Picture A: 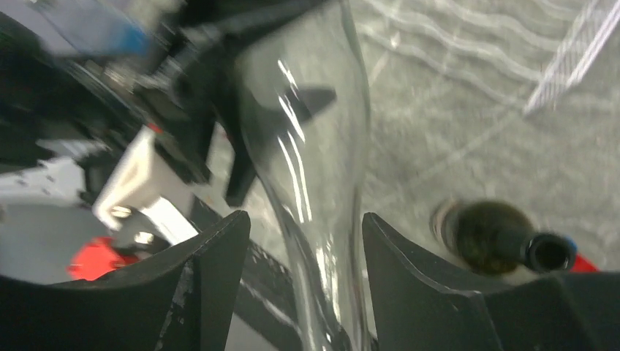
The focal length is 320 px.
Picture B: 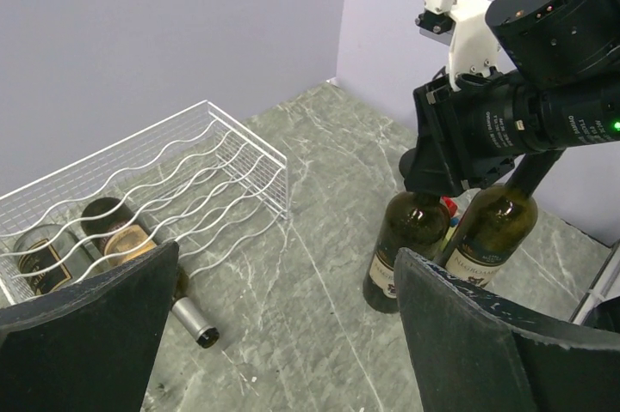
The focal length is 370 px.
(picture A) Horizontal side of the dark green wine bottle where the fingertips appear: left
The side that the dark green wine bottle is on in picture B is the right.
